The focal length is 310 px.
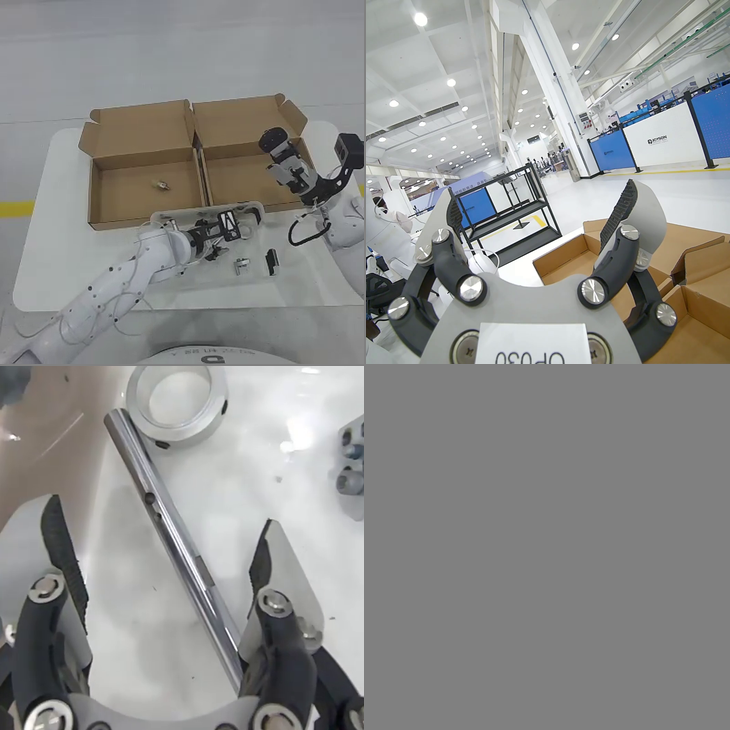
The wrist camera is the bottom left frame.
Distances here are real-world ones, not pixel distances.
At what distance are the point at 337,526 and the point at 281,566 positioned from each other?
1.99 inches

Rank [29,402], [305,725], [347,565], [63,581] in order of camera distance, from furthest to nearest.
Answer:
[347,565], [29,402], [63,581], [305,725]

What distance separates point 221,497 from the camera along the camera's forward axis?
0.147m

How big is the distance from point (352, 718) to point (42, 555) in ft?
0.305

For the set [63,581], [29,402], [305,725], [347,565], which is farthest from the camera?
[347,565]

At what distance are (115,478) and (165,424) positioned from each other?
0.125 feet

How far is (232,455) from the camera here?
14.6cm

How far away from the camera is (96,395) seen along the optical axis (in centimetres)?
15.2

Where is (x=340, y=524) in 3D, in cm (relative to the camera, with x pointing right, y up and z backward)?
(7.0, 1.1, -13.9)

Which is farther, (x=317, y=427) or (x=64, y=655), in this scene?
(x=317, y=427)

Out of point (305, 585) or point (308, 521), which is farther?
point (308, 521)

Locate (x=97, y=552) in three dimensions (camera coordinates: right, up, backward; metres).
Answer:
(-0.044, -0.002, -0.159)

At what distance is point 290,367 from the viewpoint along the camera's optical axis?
0.141m

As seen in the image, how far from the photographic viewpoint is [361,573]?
5.41 inches

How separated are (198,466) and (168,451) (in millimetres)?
17

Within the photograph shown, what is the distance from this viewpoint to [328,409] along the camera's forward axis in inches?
5.44

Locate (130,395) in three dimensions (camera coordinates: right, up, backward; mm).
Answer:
(-26, 76, -146)

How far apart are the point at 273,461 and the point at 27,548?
4.40 inches

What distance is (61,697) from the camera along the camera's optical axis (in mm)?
64

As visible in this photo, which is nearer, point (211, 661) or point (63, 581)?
point (63, 581)

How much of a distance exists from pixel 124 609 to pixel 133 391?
110mm

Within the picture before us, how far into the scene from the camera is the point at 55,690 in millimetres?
66

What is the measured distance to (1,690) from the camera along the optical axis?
0.239 ft
